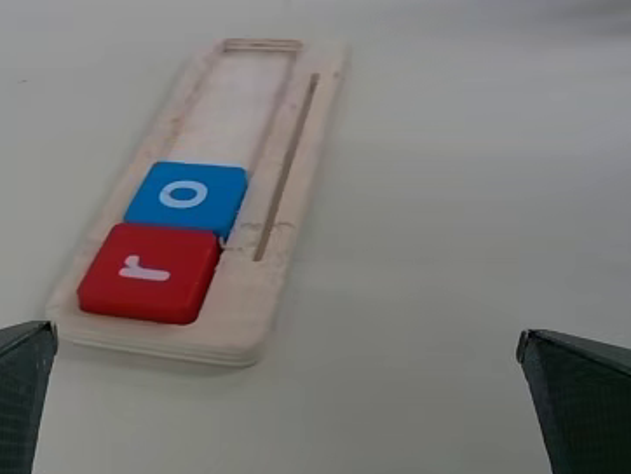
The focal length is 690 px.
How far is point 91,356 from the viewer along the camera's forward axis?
18.5 centimetres

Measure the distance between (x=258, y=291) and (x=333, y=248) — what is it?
0.116 feet

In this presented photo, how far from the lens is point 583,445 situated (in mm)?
87

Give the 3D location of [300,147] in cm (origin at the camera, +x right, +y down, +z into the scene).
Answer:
(-0.6, -3.2, 25.5)

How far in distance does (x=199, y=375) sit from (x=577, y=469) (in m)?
0.113

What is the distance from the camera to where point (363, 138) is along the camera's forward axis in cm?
27.0

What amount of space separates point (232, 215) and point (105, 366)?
6.3cm

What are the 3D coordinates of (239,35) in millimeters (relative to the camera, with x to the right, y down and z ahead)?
(-38, -97, 340)

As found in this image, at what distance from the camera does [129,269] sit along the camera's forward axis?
7.61 inches

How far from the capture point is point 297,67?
30.5cm

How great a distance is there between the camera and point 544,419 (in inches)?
3.93

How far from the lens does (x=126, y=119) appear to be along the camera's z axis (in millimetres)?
281

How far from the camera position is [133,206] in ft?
0.709

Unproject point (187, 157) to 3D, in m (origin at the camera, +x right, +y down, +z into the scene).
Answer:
(-0.047, -0.029, 0.251)

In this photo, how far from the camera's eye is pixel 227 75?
0.989 ft
